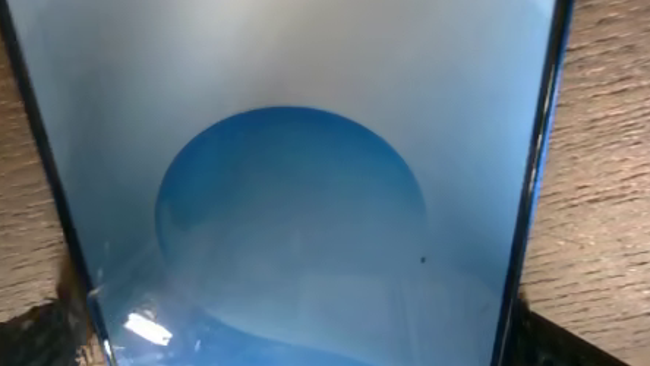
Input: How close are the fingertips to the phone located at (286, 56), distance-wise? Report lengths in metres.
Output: 0.056 metres
